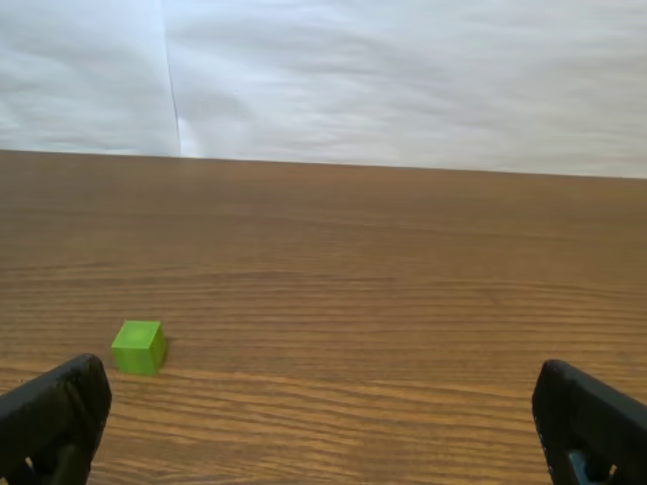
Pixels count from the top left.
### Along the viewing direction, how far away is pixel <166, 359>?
32.2 cm

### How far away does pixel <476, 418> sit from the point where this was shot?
28.7 cm

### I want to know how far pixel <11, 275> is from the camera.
40.3 cm

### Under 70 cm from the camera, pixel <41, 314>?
yes

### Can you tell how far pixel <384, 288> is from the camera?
40.2 cm

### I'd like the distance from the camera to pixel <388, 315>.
36.9 cm

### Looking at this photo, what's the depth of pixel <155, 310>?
36.9 cm

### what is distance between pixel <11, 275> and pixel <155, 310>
15.4 cm

